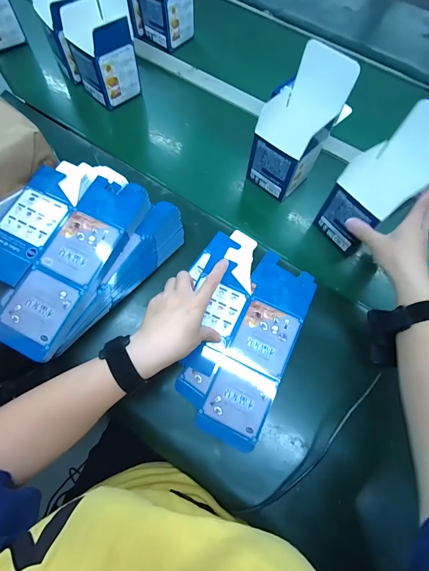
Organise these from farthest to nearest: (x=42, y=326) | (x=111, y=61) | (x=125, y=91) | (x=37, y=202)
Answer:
1. (x=125, y=91)
2. (x=111, y=61)
3. (x=37, y=202)
4. (x=42, y=326)

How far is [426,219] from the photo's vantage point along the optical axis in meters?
0.356

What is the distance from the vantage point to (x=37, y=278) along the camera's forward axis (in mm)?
351

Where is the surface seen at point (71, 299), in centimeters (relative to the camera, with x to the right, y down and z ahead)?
(-17.2, 1.7, 34.4)

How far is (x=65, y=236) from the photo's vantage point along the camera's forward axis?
1.197 ft

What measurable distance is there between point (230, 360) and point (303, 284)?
0.150 meters

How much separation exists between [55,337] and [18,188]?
212mm

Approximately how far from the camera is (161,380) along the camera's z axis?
1.228ft

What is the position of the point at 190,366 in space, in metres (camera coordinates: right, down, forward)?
(-0.032, 0.108, 0.378)

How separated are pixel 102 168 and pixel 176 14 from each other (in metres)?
0.394

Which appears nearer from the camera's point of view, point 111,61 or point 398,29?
point 111,61

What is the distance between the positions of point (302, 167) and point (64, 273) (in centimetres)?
37.1

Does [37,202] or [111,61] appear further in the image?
[111,61]

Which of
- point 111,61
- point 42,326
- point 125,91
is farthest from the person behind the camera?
point 125,91

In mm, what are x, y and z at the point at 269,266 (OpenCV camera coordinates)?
(82, -28, 424)

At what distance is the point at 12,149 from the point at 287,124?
36.5cm

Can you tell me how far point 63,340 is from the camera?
34.3cm

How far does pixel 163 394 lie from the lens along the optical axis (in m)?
0.369

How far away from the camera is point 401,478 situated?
323 millimetres

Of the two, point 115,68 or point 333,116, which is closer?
point 333,116

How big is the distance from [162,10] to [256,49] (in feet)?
0.863

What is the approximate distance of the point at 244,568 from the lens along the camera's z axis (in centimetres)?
19.3

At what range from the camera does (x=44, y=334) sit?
332 mm
